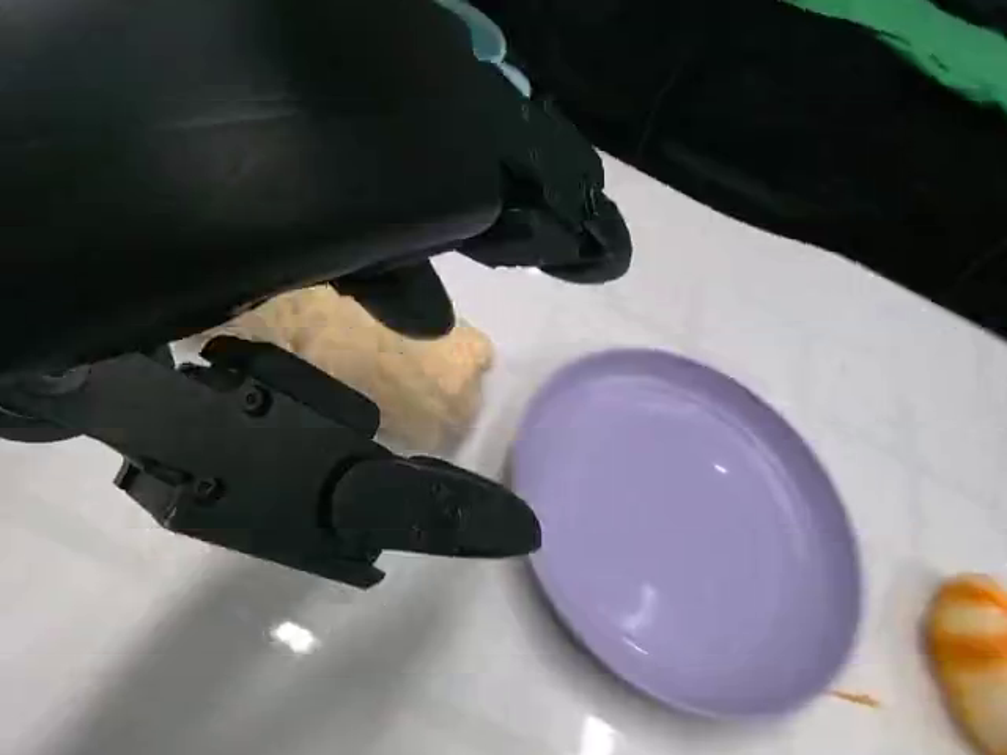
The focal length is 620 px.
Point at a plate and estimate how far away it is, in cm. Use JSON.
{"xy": [694, 535], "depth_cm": 33.2}
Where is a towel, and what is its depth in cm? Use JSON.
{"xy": [403, 378], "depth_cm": 29.8}
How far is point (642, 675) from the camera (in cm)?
27.4
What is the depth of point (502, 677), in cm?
26.2
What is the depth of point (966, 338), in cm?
54.9
